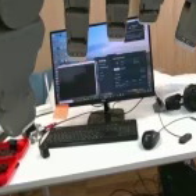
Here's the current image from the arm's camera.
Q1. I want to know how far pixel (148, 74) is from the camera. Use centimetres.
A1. 96.9 centimetres

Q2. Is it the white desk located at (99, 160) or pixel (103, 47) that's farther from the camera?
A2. pixel (103, 47)

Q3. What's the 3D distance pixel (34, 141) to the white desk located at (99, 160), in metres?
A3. 0.383 metres

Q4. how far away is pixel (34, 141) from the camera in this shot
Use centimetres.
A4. 94.4 centimetres

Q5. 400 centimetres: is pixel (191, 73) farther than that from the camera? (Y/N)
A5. N

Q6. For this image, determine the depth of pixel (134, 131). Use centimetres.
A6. 84.8 centimetres

